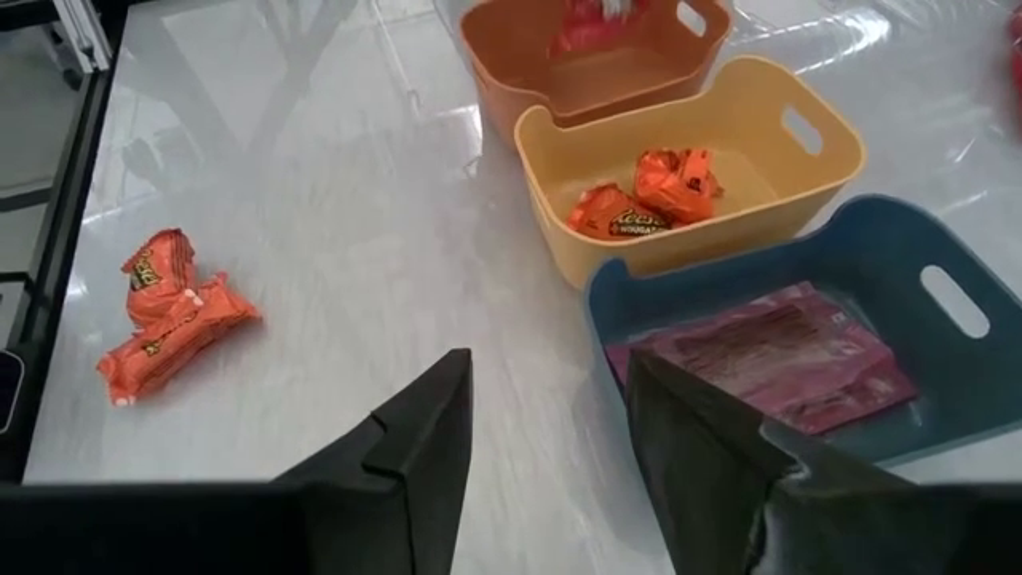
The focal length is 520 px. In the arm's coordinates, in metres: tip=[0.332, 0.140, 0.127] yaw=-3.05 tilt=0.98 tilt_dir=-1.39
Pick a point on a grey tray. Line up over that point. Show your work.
Grey tray: at (895, 240)
Going straight down, the gripper lands at: (574, 512)
Offset right in the image ≈ 0.148 m
Offset up in the image ≈ 0.100 m
Image right, in the arm's axes = (cos(yaw), sin(yaw)) = (cos(-3.05), sin(-3.05)) = (-0.996, -0.091)
Image up, in the arm's axes = (-sin(yaw), cos(yaw)) = (0.091, -0.996)
Move = offset right × image right + offset up × image up = 0.148 × (-0.996, -0.091) + 0.100 × (0.091, -0.996) = (-0.138, -0.113) m
Target = tip + move = (0.332, 0.140) + (-0.138, -0.113) = (0.194, 0.027) m
Distance to move = √((-0.138)² + (-0.113)²) = 0.178 m
Lined up to begin with (within 0.02 m)? 0.178 ≥ 0.02, so no
